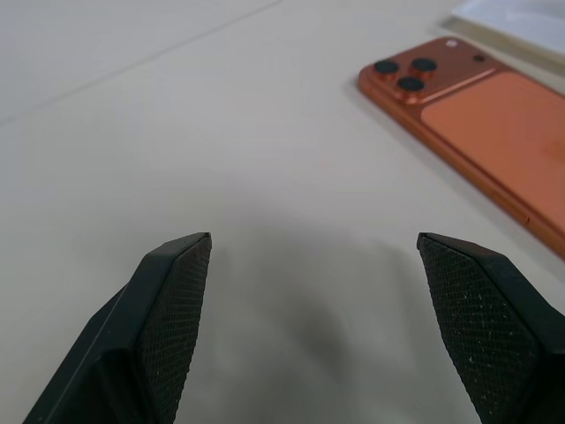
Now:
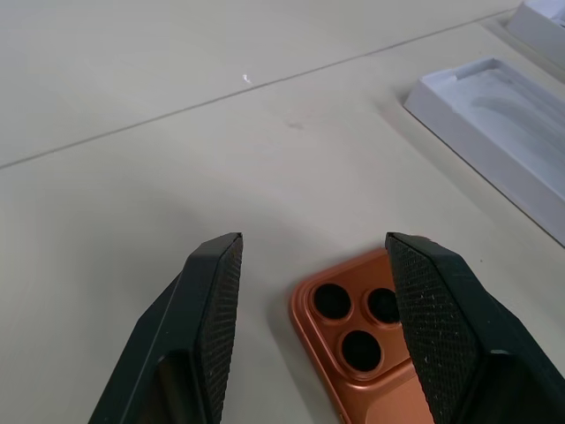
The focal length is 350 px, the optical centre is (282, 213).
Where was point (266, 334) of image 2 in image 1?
[351, 88]
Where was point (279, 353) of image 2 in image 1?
[362, 95]
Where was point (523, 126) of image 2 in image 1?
out of view
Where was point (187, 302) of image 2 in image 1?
on the gripper
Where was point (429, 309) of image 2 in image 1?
on the gripper
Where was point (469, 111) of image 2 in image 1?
out of view
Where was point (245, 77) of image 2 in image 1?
out of view
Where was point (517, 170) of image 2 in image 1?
out of view
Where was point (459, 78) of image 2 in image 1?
out of view
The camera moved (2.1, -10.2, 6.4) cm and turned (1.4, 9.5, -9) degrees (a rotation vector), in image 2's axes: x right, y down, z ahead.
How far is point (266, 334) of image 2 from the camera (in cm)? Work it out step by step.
Same point in image 1: (351, 88)
Lens distortion: small
Without the rotation = (351, 88) rotated by (-1.4, -9.5, 9) degrees = (309, 108)
Shift in y = 108 − 334 = -226 px
Pixels from centre = 108 − 213 = -105 px
Depth = (focal length × move down − pixels from centre × move ahead) / shift = (350 × (-10.2) − (-105) × 6.4) / (-226) = (-3570 − (-672)) / (-226) = -2898 / (-226) = 12.8 cm
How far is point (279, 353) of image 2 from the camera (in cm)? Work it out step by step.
Same point in image 1: (362, 95)
Lens distortion: small
Without the rotation = (362, 95) rotated by (-1.4, -9.5, 9) degrees = (319, 116)
Shift in y = 116 − 353 = -237 px
Pixels from centre = 116 − 213 = -97 px
Depth = (focal length × move down − pixels from centre × move ahead) / shift = (350 × (-10.2) − (-97) × 6.4) / (-237) = (-3570 − (-620.8)) / (-237) = -2949.2 / (-237) = 12.4 cm
